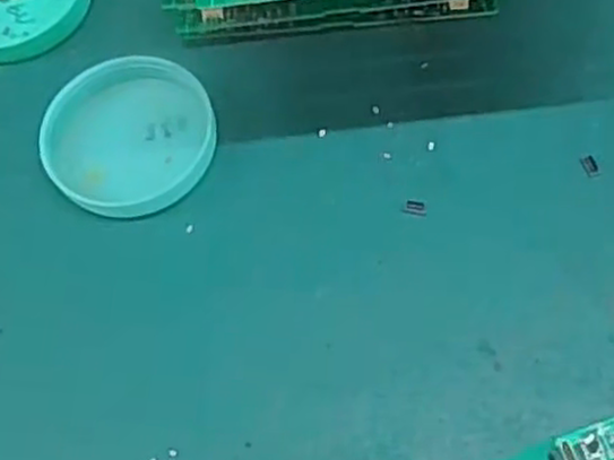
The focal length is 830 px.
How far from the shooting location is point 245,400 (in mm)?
287

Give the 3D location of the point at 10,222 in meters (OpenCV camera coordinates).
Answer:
(-0.111, -0.004, 0.323)

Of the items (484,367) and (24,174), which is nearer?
(484,367)

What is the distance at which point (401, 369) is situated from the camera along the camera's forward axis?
284 millimetres

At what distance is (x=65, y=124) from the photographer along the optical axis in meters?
0.328

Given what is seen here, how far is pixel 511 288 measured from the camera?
0.289m

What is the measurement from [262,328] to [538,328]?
0.095 m

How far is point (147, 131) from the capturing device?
0.331 m

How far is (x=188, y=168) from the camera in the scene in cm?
32.5

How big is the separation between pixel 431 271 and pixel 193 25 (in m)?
0.140

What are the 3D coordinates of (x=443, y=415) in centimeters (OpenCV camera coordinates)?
(4.5, 6.0, 27.6)

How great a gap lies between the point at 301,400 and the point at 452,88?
133mm

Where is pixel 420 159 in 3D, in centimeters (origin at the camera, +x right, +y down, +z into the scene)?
(4.3, -2.7, 31.3)

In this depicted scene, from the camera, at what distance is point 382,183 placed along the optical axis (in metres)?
0.311

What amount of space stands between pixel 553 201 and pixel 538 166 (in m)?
0.015

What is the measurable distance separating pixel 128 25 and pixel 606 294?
0.225 m

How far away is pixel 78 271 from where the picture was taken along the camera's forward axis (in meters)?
0.313

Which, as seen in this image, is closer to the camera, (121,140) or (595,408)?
(595,408)

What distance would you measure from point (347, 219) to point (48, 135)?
0.393 ft

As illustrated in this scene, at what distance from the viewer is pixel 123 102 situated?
333 mm

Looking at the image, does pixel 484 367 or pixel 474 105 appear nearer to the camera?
pixel 484 367
